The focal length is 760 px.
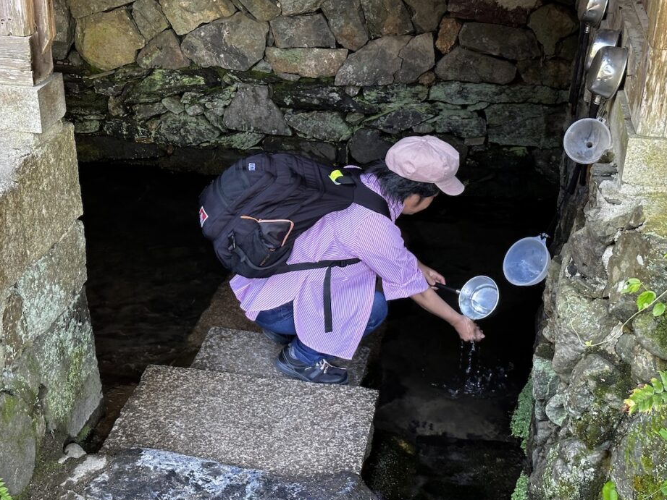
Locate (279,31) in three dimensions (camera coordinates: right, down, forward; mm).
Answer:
(-397, -1618, 5635)

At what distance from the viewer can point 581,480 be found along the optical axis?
8.04 feet

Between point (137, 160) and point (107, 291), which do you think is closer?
point (107, 291)

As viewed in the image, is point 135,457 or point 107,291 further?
point 107,291

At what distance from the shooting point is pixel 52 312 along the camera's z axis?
9.60 ft

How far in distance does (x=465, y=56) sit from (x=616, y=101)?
9.19 ft

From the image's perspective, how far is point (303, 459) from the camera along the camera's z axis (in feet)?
9.74

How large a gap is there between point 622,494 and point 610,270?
2.43ft

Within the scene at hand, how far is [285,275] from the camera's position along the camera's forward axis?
336cm

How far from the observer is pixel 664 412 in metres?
2.13

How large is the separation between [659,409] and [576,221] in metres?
1.42

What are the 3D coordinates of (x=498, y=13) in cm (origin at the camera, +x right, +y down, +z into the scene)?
(118, -170, 548)

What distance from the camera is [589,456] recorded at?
245 cm

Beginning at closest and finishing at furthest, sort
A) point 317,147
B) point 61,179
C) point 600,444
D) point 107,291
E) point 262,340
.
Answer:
1. point 600,444
2. point 61,179
3. point 262,340
4. point 107,291
5. point 317,147

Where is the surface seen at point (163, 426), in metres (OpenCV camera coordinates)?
(-0.69, 0.72, 3.12)

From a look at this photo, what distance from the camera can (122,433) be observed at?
3.06 metres

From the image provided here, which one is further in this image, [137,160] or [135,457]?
[137,160]

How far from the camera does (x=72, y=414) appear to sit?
317cm

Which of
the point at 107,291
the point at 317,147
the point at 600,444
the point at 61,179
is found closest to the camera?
the point at 600,444

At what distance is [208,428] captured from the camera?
312 cm

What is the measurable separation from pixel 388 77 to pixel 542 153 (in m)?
1.34

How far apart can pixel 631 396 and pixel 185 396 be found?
1.87m

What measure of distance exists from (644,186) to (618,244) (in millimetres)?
227
